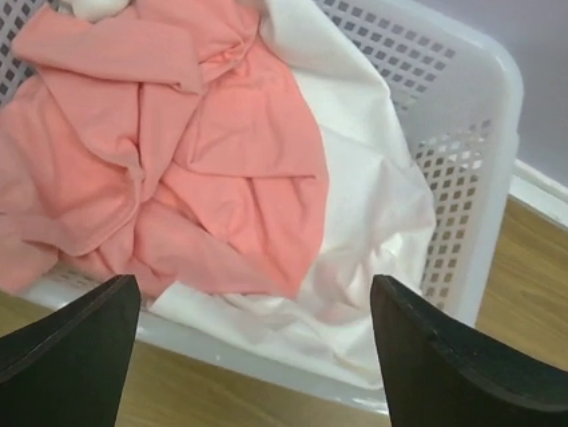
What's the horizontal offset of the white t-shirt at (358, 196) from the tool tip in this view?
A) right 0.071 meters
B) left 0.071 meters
A) right 0.071 meters
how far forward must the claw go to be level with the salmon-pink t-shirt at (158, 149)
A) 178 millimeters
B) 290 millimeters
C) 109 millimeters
A) 178 millimeters
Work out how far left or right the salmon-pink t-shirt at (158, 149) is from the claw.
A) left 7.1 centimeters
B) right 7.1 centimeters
A) left 7.1 centimeters
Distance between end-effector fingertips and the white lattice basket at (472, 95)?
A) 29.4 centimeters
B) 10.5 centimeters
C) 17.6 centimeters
A) 29.4 centimeters
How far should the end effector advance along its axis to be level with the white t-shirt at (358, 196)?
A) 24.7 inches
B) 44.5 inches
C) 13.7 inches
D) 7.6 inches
D) 7.6 inches
